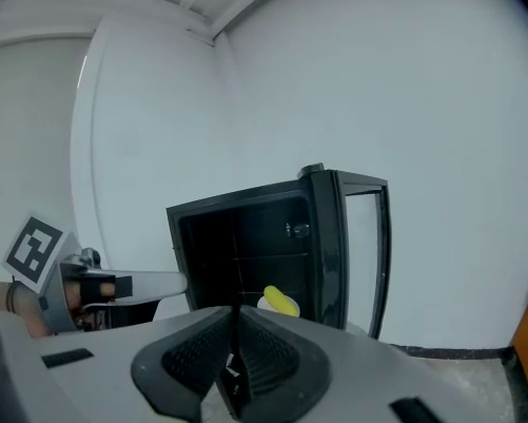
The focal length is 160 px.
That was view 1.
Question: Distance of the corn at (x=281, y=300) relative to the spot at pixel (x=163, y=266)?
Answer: Straight line: 60.3 cm.

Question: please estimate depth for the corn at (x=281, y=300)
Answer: Looks like 46.6 cm.

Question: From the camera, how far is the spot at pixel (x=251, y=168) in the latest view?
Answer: The camera is 111.5 cm from the spot at pixel (x=251, y=168) in the latest view.

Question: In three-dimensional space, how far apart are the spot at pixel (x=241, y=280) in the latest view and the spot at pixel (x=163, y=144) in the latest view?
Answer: 83.5 cm

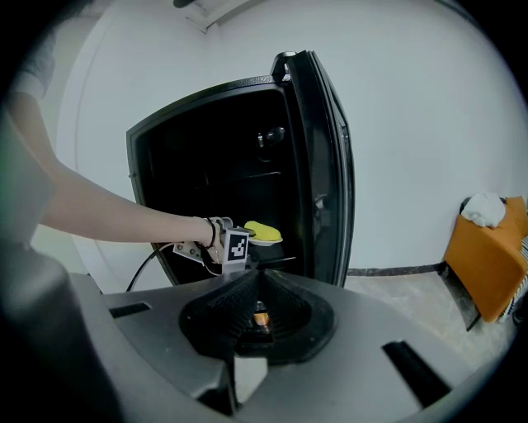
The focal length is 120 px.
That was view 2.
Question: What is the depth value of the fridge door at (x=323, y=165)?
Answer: The camera is 15.6 cm from the fridge door at (x=323, y=165).

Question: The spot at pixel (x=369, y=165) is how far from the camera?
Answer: It's roughly 56.1 cm from the lens.

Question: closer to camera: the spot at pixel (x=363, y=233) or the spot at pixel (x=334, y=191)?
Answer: The spot at pixel (x=334, y=191), it seems.

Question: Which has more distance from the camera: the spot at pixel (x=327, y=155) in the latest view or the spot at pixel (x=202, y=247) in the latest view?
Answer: The more distant is the spot at pixel (x=202, y=247) in the latest view.

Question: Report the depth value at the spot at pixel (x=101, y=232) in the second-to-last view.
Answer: It's 47.8 cm away.

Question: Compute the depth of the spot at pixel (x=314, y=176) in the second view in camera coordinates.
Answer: That's 16.5 cm.

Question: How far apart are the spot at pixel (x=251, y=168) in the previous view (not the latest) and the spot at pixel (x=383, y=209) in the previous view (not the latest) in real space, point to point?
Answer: Approximately 83.8 cm.

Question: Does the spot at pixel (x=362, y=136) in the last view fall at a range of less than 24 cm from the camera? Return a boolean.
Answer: false

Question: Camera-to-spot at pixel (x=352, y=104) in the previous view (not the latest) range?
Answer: Its depth is about 74.3 cm.

